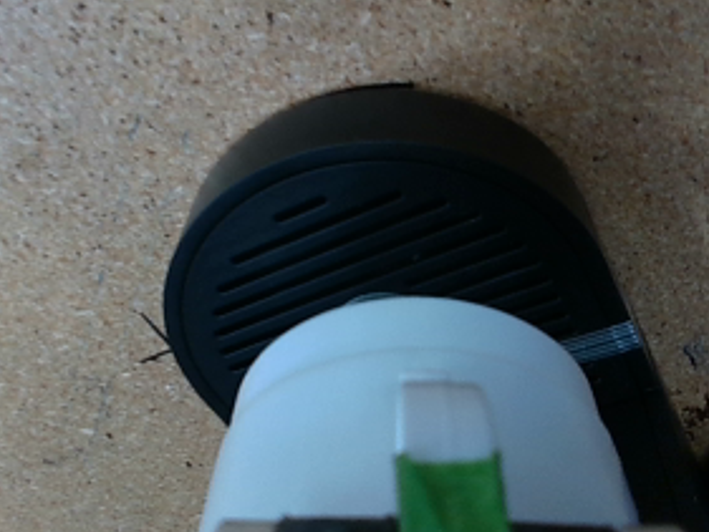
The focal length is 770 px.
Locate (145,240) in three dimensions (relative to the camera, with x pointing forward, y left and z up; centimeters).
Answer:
(23.0, 6.2, 0.8)

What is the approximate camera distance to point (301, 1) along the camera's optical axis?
0.600ft

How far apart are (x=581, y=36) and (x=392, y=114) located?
49mm

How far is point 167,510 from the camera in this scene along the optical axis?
0.314 meters

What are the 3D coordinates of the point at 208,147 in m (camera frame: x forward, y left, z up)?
(0.209, 0.040, 0.032)

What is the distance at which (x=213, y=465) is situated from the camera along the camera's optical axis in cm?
29.4

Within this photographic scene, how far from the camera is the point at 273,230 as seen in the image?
18.8 centimetres

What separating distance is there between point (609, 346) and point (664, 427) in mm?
27

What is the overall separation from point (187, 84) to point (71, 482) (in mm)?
183

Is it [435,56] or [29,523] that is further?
[29,523]

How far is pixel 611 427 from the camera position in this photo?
0.213 meters

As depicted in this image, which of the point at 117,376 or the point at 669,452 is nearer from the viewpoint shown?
the point at 669,452

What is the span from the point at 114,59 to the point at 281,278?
6.9cm

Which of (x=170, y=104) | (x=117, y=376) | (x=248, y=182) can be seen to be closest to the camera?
(x=248, y=182)

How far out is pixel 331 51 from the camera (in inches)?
7.49

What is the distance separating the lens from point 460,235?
186 millimetres

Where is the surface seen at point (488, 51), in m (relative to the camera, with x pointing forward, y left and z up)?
(0.188, -0.033, 0.052)

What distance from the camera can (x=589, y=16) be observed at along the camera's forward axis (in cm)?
18.2

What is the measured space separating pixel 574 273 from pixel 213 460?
164 mm

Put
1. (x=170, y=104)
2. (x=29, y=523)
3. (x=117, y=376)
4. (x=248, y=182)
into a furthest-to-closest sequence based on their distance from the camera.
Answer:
(x=29, y=523)
(x=117, y=376)
(x=170, y=104)
(x=248, y=182)

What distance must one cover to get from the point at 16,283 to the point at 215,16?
4.45 inches

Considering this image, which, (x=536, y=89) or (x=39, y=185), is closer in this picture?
(x=536, y=89)

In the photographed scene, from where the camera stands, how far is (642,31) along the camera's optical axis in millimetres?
183
